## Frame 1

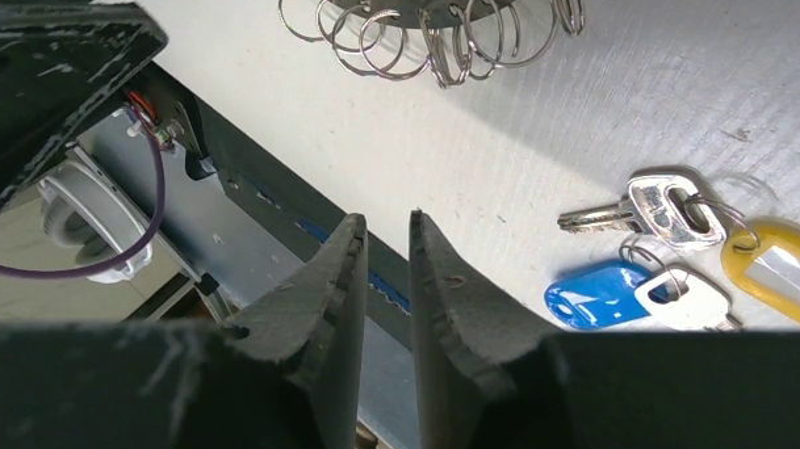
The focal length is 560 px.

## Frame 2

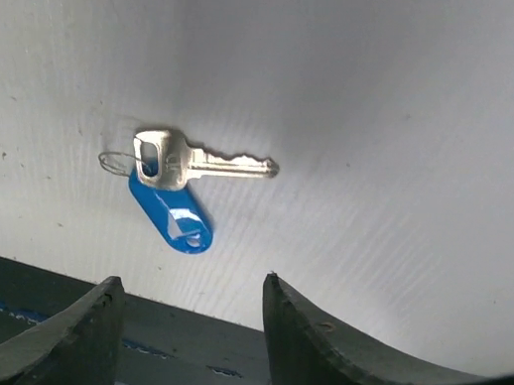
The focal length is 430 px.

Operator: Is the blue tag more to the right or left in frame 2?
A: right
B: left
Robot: B
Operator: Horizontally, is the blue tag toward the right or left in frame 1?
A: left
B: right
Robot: B
